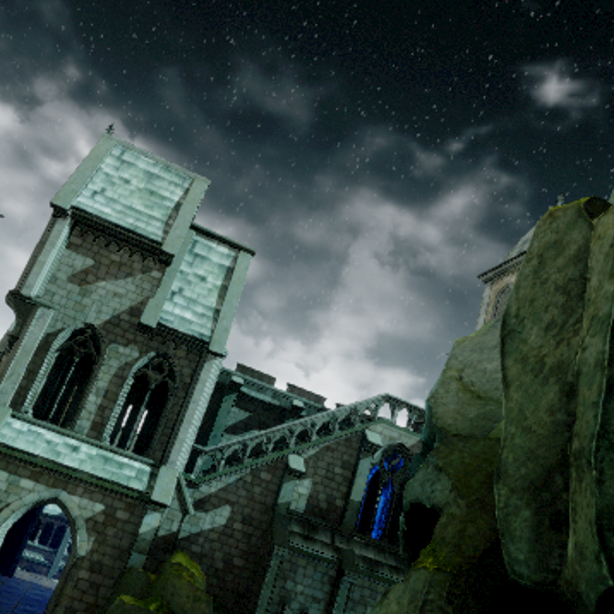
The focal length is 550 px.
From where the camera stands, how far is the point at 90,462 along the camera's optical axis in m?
19.8

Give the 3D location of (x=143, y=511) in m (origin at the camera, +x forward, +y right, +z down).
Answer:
(19.92, -6.30, 7.84)

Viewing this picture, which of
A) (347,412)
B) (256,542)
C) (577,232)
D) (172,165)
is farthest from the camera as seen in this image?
(172,165)

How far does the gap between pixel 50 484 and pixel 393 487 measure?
16.5 meters

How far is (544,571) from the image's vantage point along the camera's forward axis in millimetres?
6302

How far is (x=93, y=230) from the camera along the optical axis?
23.2 metres

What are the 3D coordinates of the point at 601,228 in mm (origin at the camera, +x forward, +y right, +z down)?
(7011, 3496, -901)

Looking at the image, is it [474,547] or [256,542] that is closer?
[474,547]

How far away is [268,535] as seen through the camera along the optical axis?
22.2m

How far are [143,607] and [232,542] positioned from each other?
6.22 m

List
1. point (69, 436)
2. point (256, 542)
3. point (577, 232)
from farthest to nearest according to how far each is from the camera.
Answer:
point (256, 542) → point (69, 436) → point (577, 232)

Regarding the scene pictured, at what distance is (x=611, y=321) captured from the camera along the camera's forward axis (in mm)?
6132

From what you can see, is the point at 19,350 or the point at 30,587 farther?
the point at 30,587

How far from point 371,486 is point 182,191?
757 inches

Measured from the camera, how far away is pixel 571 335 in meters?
7.33

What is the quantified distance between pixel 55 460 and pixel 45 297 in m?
6.68

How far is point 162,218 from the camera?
24798 millimetres

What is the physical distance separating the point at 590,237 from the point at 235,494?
1867 cm

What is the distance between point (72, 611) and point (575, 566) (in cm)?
1858

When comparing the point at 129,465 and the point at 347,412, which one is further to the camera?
the point at 347,412

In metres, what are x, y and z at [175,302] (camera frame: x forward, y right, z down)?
(23.77, -5.87, -0.11)

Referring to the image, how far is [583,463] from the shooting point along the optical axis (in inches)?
228

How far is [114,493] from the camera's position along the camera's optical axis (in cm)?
1973
